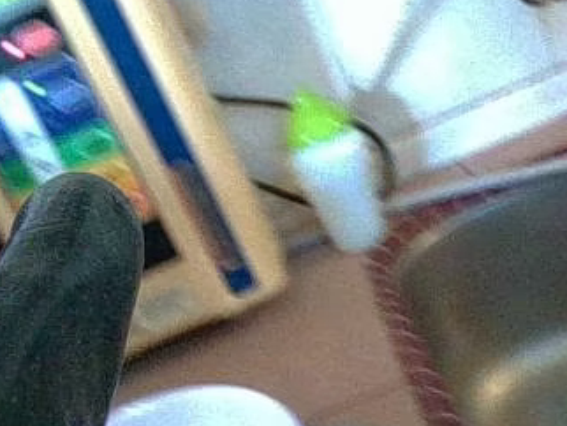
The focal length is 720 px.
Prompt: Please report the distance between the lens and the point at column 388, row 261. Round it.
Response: 47 centimeters.

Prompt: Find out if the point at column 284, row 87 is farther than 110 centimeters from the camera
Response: No.

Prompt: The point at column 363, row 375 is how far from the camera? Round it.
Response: 36 centimeters.

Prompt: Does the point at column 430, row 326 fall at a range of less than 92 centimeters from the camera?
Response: Yes.

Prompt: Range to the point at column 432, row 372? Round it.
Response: 35 centimeters.

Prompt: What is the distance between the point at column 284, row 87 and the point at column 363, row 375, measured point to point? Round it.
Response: 27 centimeters.

